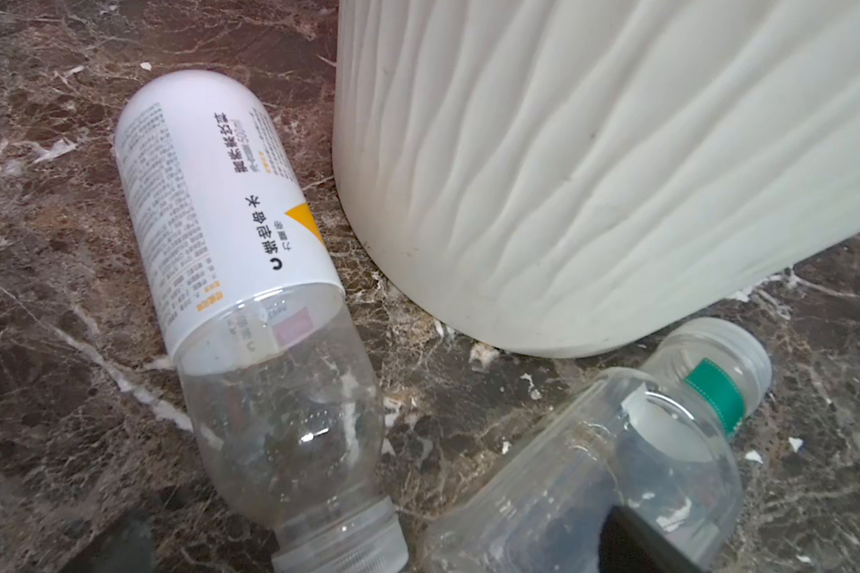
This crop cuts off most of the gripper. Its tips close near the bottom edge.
1. How long is a straight line from the fingertips to the white-labelled bottle near (267, 352) (mm)?
68 millimetres
